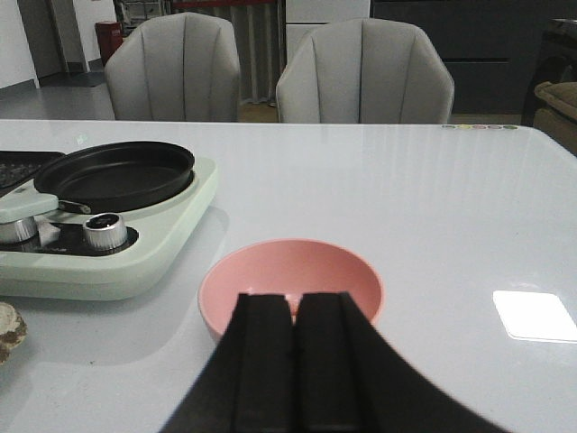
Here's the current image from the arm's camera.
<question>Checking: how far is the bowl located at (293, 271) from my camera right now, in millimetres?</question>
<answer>Somewhere near 383 mm.</answer>
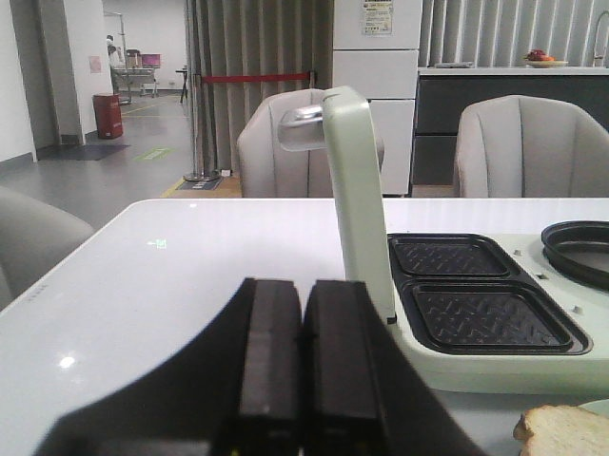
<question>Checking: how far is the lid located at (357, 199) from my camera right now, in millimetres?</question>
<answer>Somewhere near 319 mm.</answer>
